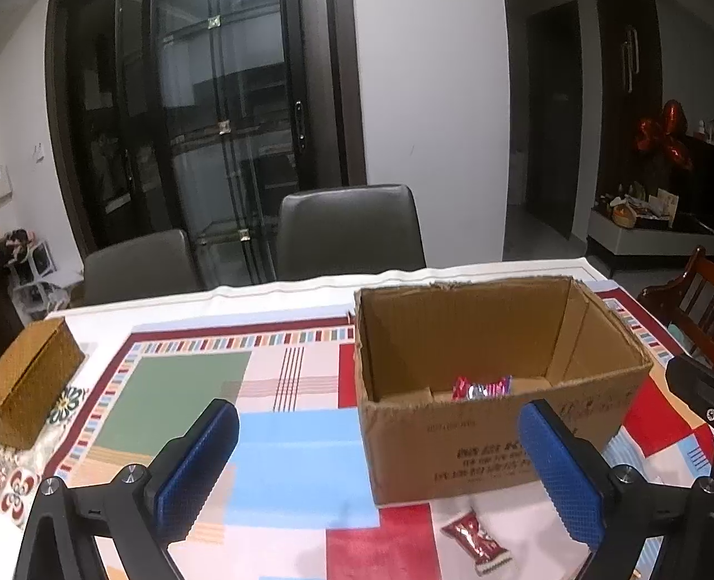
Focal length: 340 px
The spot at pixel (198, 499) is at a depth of 0.072 metres.
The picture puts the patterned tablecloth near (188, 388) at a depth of 0.432 metres.
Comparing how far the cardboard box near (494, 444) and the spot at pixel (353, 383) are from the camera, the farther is the spot at pixel (353, 383).
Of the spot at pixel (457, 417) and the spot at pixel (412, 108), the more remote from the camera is the spot at pixel (412, 108).
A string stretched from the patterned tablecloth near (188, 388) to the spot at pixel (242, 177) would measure 1.181 metres.
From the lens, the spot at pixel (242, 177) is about 1.392 metres away.
